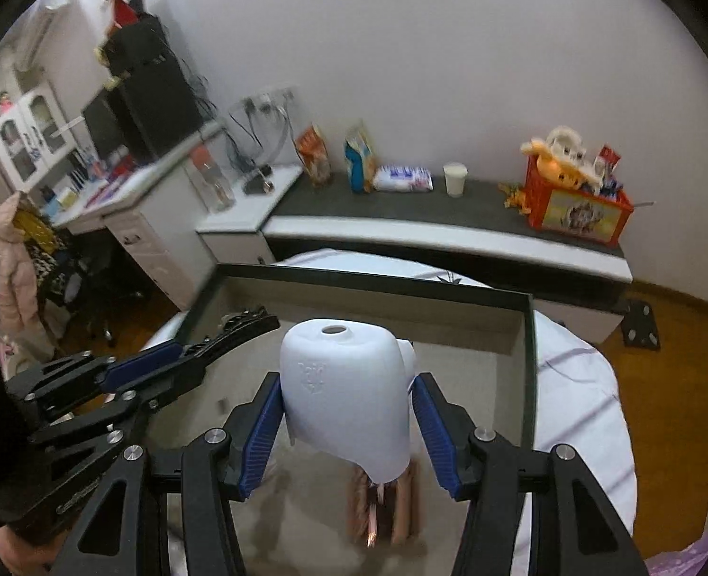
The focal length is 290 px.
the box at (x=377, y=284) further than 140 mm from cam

yes

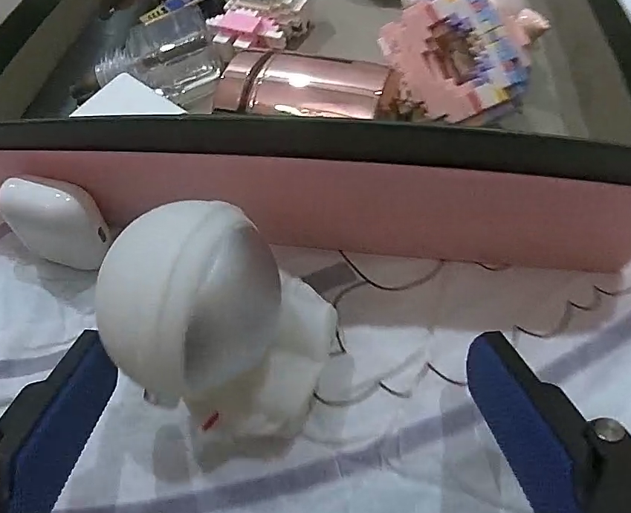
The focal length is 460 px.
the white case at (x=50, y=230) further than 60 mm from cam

yes

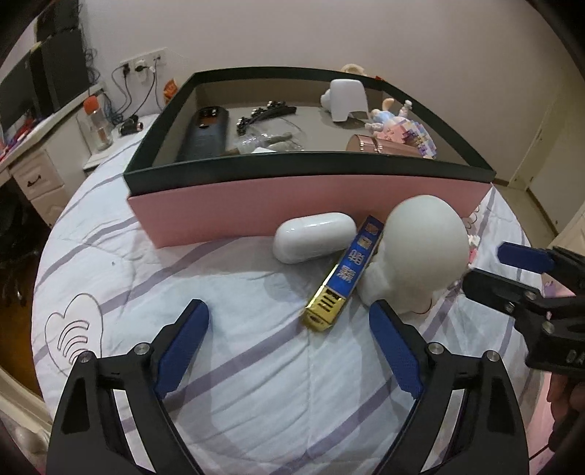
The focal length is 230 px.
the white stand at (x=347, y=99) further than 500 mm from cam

no

